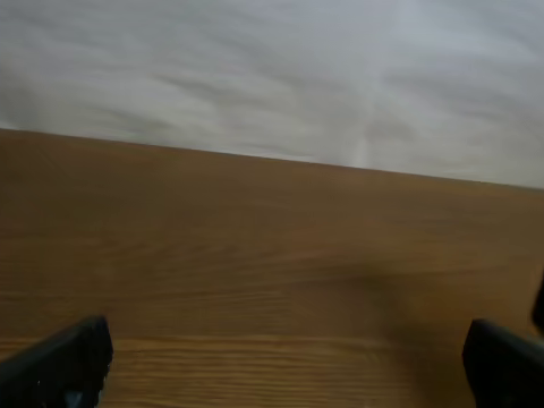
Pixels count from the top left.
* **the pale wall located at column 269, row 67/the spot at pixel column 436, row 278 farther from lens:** the pale wall located at column 269, row 67
